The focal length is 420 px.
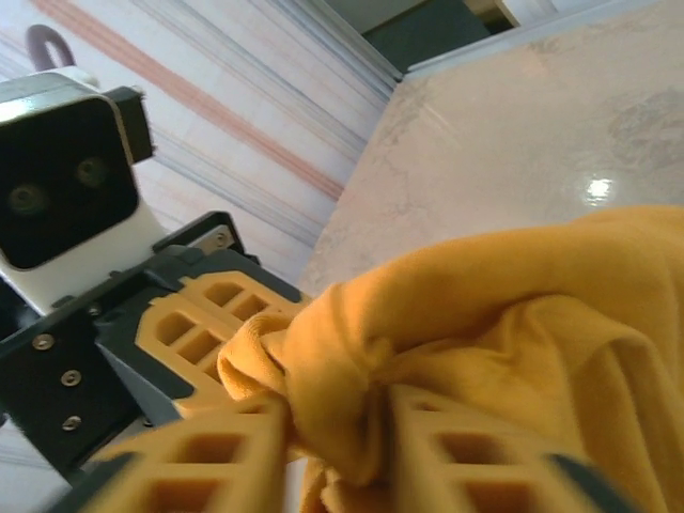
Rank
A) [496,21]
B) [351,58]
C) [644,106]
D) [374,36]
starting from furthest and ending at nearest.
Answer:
[374,36] → [351,58] → [496,21] → [644,106]

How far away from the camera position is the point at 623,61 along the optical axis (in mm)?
417

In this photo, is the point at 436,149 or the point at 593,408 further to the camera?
the point at 436,149

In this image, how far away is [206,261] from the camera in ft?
0.482

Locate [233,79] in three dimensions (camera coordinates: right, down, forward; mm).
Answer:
(-181, -298, 717)

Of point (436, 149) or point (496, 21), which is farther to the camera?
point (496, 21)

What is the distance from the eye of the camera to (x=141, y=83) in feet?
2.145

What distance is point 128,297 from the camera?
0.464 ft

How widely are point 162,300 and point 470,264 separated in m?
0.094

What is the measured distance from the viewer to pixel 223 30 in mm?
695

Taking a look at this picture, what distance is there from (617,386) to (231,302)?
10.3cm

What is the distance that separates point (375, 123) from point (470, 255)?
81.8cm

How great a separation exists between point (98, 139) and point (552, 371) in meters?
0.136

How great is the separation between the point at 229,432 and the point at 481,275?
0.057 m

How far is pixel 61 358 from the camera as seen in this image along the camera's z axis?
12.8 cm

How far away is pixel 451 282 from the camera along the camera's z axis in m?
0.086

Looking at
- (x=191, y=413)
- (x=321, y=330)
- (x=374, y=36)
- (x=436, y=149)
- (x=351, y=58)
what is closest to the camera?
(x=321, y=330)

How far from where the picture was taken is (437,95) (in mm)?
668

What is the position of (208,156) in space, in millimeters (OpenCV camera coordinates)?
(-224, -167, 720)

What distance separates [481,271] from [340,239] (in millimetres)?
620

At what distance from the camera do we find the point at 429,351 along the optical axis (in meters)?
0.087

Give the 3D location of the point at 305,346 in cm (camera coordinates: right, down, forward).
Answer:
(-0.6, 1.7, 7.8)

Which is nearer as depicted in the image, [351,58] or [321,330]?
[321,330]
